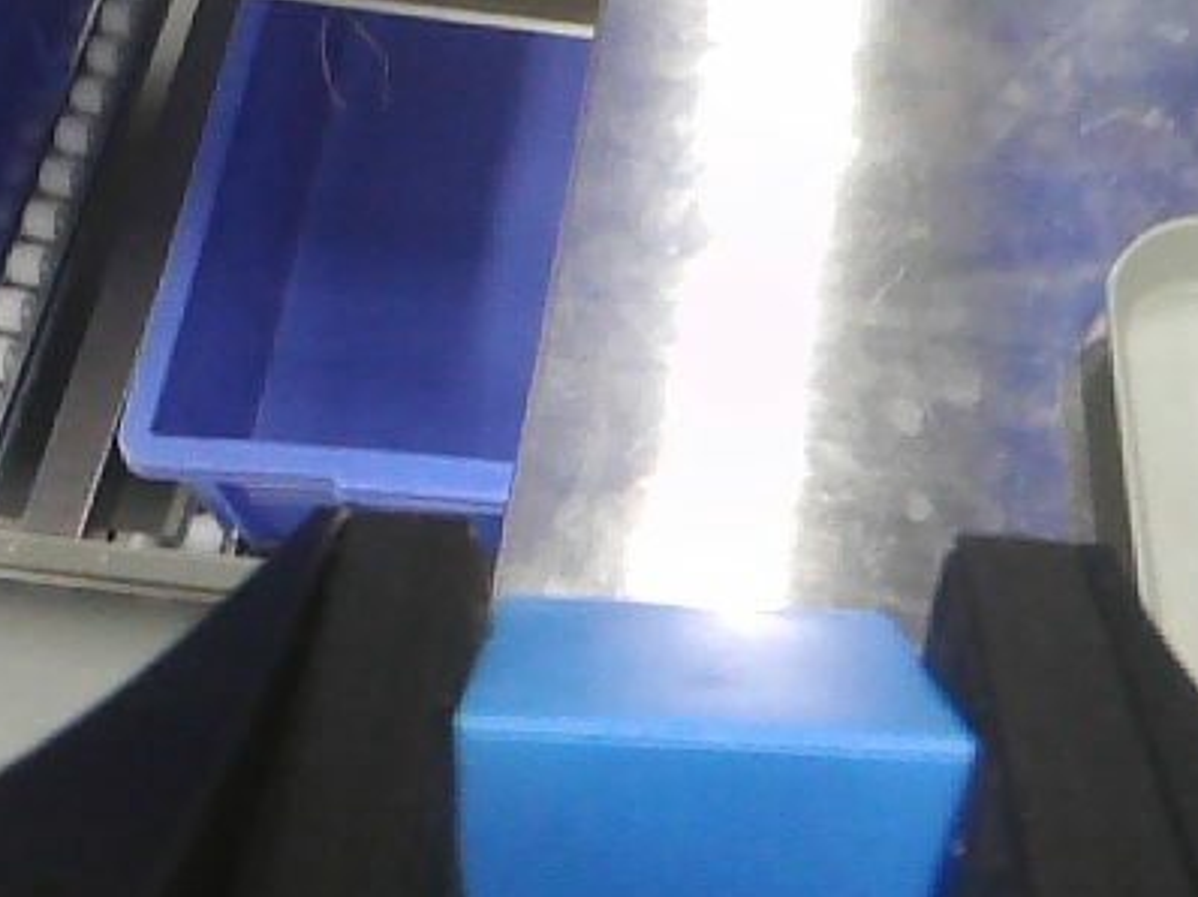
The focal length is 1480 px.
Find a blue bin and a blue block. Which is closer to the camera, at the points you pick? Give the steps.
Blue bin: at (341, 335), depth ≈ 100.1 cm
Blue block: at (711, 802), depth ≈ 9.1 cm
Depths: 9.1 < 100.1
Answer: blue block
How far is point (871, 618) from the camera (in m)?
0.119
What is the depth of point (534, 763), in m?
0.091
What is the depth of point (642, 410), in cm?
34.7
